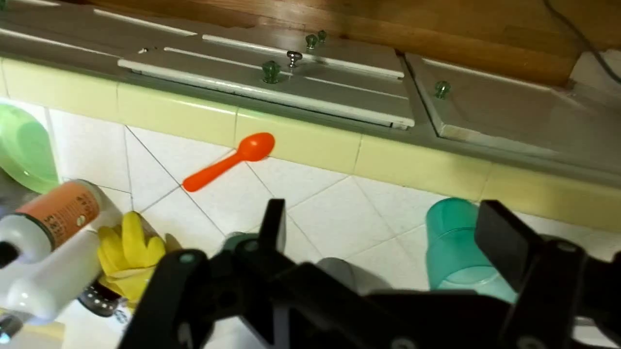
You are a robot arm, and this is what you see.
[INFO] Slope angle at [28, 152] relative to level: 6 degrees
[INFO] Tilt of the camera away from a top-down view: 29 degrees
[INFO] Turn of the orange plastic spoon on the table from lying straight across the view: 31 degrees
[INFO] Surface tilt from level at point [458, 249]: 87 degrees
